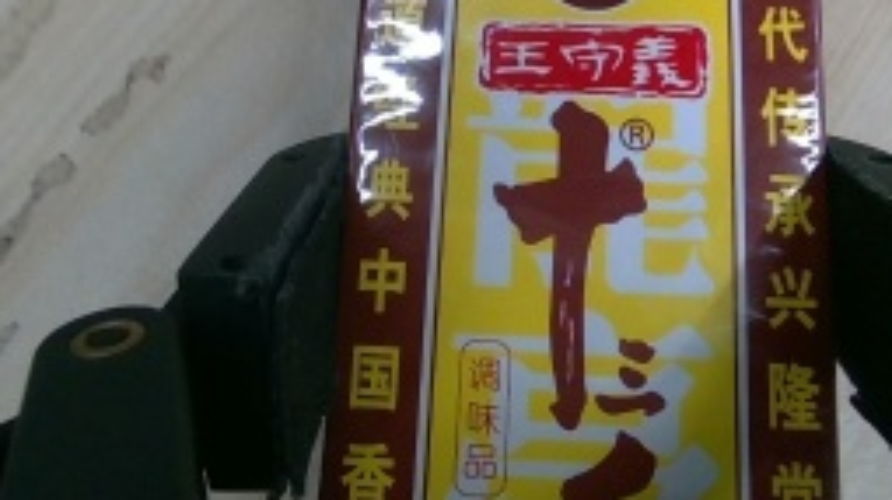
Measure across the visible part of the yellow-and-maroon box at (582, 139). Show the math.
Physical size ≈ 5.1 cm
Endpoints: (355, 139), (820, 139)
Apparent size = 820 − 355 = 465 px
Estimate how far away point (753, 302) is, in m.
0.08
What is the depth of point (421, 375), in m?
0.08
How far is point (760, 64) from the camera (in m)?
0.08
